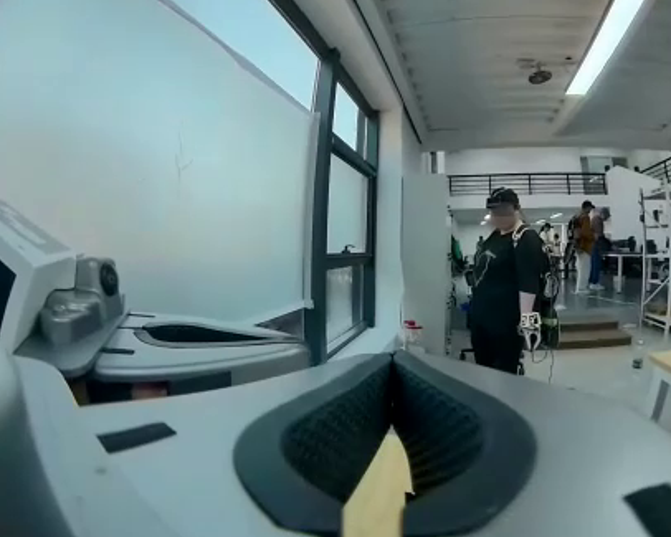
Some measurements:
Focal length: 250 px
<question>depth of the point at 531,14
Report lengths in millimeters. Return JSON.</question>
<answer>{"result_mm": 815}</answer>
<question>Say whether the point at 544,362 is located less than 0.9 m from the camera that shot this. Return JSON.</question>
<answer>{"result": false}</answer>
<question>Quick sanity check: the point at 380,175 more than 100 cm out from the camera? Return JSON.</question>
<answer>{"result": true}</answer>
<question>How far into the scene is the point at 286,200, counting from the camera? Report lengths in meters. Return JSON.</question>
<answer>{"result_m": 1.348}</answer>
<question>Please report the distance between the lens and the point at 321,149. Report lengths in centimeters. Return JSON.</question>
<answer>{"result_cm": 145.7}</answer>
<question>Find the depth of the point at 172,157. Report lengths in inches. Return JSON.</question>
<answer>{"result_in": 31.1}</answer>
